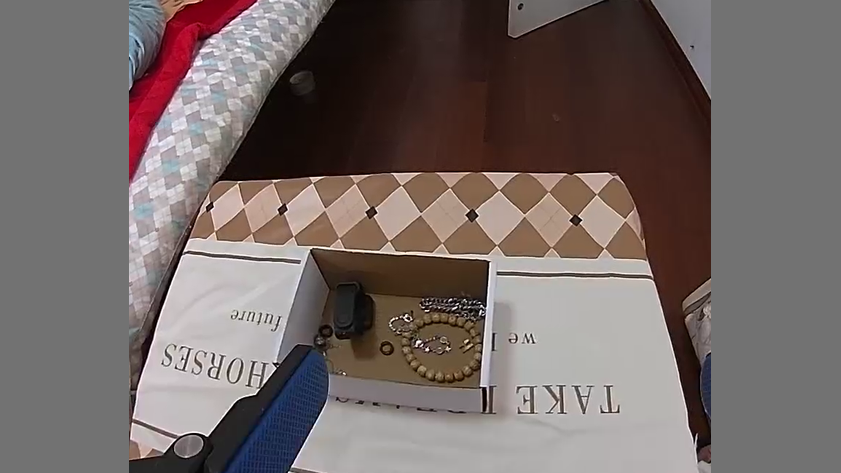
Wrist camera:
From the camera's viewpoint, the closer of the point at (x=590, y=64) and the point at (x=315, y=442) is the point at (x=315, y=442).
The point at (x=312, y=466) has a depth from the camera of 36.8 cm.
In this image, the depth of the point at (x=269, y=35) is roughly 89.0 cm.
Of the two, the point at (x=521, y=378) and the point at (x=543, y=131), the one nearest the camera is the point at (x=521, y=378).
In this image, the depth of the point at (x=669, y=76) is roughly 141.7 cm.
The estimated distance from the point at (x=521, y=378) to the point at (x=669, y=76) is 150.3 cm.
